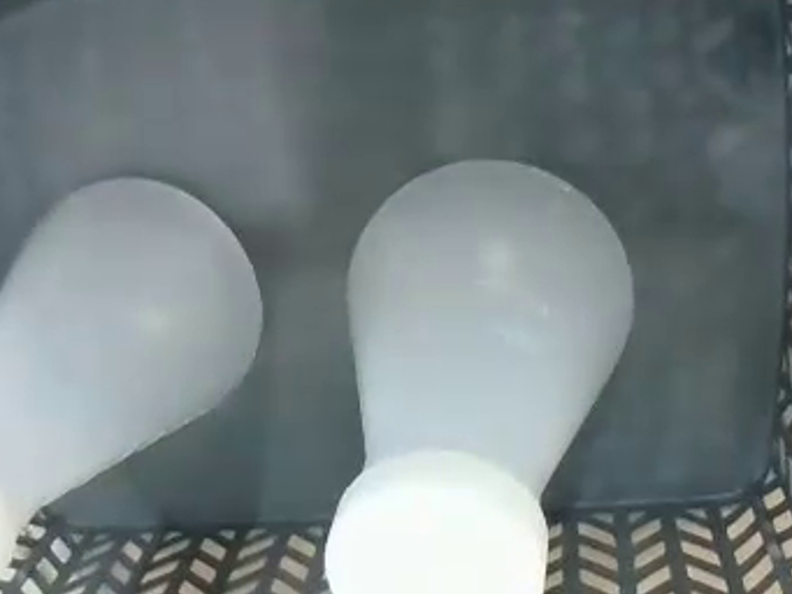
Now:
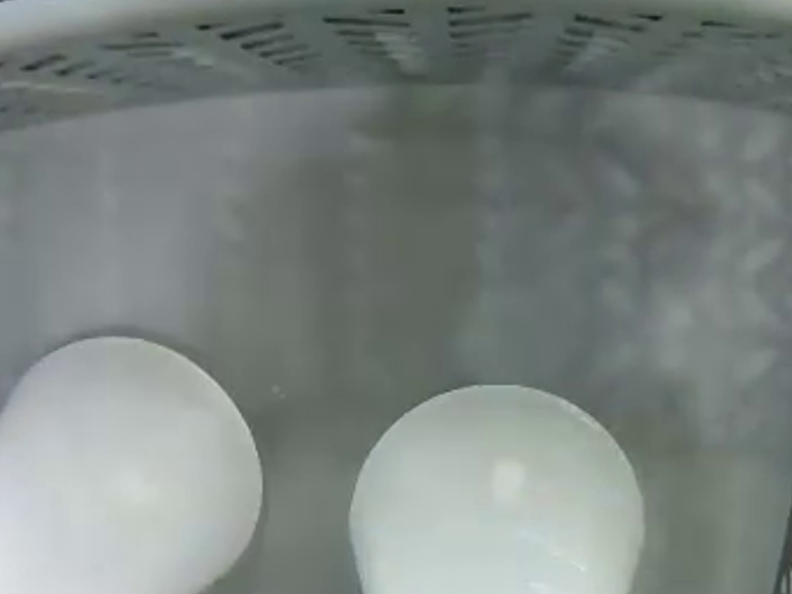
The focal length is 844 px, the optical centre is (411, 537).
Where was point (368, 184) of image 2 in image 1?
[323, 10]
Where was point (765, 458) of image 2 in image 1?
[748, 234]
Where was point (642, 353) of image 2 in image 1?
[607, 137]
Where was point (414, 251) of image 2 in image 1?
[374, 65]
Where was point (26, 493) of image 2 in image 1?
[28, 316]
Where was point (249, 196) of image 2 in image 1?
[217, 37]
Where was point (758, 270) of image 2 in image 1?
[714, 49]
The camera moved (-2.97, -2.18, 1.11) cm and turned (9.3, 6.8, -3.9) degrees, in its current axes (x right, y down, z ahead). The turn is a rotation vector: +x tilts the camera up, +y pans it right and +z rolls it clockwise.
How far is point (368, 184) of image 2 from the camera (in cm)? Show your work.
Same point in image 1: (323, 10)
Lens distortion: too large to triangulate
Estimated depth ≈ 21.1 cm
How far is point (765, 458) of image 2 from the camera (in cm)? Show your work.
Same point in image 1: (748, 234)
Lens distortion: too large to triangulate
Estimated depth ≈ 23.9 cm
